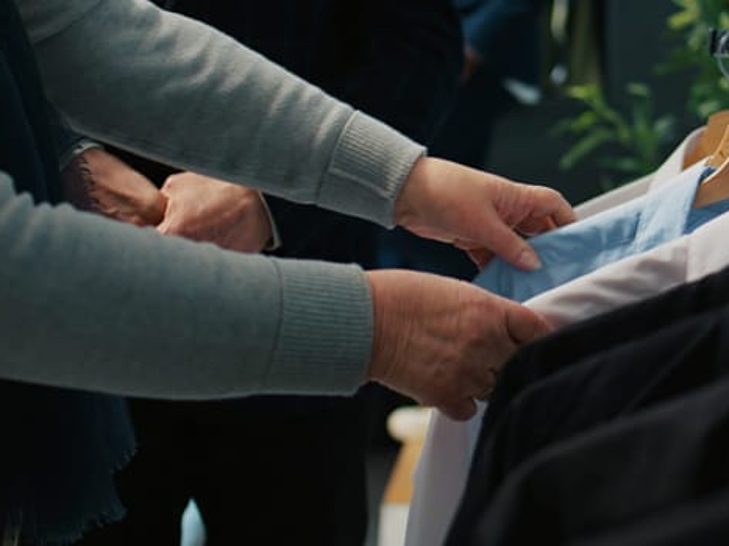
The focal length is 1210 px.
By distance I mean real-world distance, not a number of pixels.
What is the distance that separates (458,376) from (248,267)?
0.58 feet

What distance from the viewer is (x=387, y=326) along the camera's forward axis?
86 centimetres

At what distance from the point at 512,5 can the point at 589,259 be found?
78.3 inches

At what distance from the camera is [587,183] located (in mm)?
4165

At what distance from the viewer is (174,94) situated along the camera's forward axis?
112 centimetres

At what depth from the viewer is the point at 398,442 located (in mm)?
3434

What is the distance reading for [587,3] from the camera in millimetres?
4184

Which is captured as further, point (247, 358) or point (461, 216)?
point (461, 216)

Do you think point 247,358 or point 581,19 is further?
point 581,19

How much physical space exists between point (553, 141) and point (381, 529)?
73.9 inches

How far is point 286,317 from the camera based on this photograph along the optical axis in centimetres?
82

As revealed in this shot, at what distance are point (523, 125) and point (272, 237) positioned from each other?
2913mm

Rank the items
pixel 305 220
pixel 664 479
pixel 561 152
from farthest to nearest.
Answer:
pixel 561 152
pixel 305 220
pixel 664 479

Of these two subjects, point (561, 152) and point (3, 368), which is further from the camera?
point (561, 152)

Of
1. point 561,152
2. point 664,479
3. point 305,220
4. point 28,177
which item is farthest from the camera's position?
point 561,152

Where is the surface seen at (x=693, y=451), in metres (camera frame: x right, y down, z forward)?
(0.17, 0.09, 0.62)

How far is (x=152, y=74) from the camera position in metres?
1.12

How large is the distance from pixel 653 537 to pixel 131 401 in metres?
1.04

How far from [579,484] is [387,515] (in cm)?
214

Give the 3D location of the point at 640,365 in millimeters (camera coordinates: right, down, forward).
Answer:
(176, 59, 765)

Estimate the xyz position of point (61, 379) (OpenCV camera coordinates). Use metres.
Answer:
(-0.20, 0.07, 0.80)

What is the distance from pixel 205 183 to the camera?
1.37m

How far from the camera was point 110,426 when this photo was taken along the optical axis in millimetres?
1147
